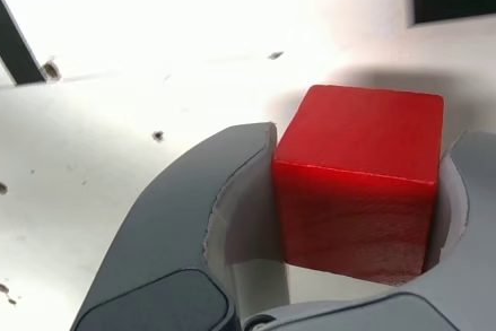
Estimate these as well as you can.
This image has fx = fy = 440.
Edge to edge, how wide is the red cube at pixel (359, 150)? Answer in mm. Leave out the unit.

38

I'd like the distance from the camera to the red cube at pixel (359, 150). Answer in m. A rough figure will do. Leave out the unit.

0.11

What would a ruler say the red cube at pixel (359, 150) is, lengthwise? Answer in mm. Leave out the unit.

53

